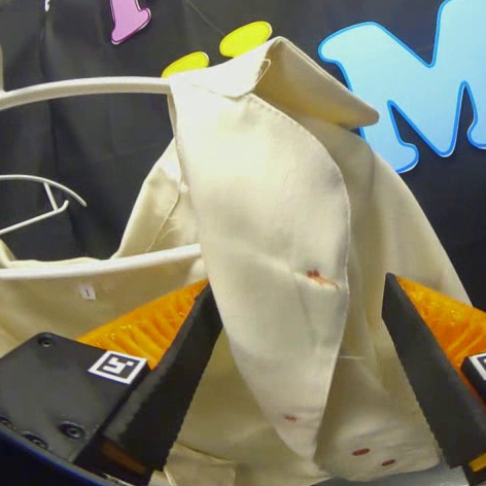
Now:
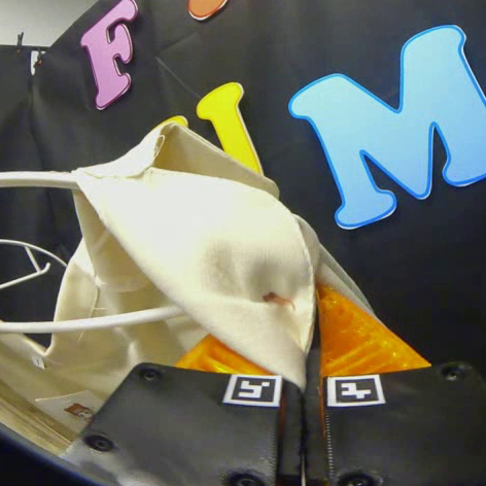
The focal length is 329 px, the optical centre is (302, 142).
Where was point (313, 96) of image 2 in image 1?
[345, 41]
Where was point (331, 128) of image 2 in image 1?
[360, 74]
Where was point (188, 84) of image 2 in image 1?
[213, 21]
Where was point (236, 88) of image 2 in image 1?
[264, 26]
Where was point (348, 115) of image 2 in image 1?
[379, 64]
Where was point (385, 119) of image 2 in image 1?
[416, 72]
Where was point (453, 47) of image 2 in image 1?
out of view
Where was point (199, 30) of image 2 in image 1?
out of view
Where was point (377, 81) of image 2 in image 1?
[411, 35]
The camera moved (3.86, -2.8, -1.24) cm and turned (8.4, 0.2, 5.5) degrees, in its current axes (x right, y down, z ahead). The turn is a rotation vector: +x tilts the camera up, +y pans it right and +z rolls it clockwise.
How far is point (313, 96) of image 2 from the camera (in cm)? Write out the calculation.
In image 1: (345, 41)
Lens distortion: too large to triangulate
Depth ≈ 60.0 cm
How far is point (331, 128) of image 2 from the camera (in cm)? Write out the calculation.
In image 1: (360, 74)
Lens distortion: too large to triangulate
Depth ≈ 58.4 cm
